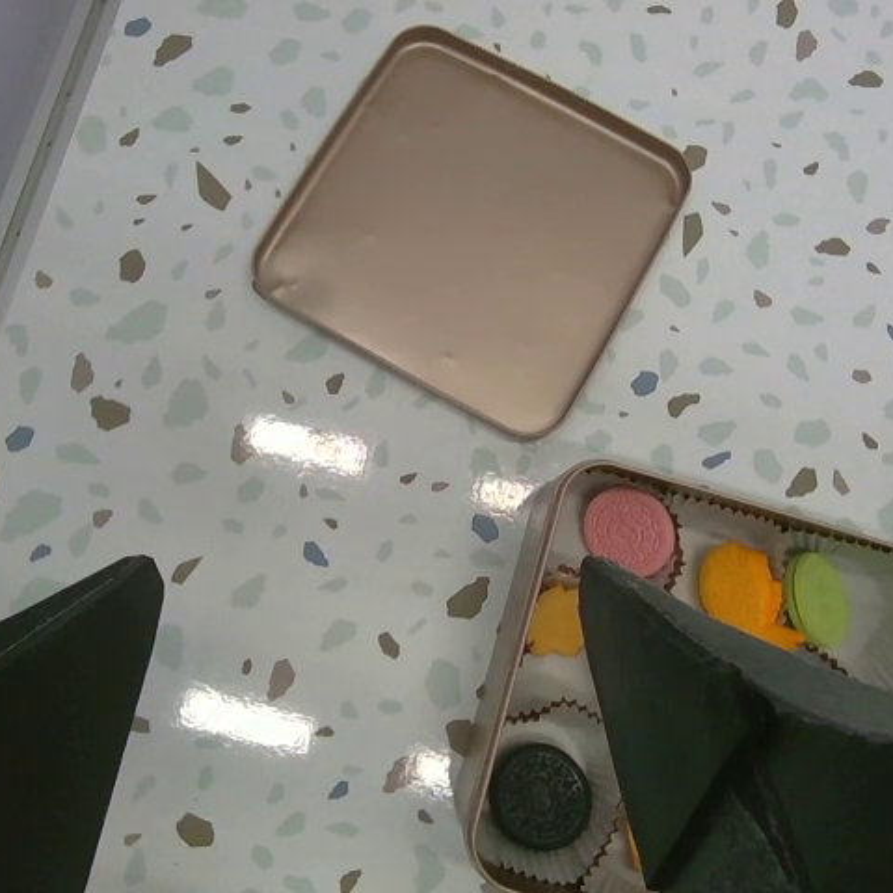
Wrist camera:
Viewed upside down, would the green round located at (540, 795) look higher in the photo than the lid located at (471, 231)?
Yes

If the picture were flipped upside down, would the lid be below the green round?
Yes

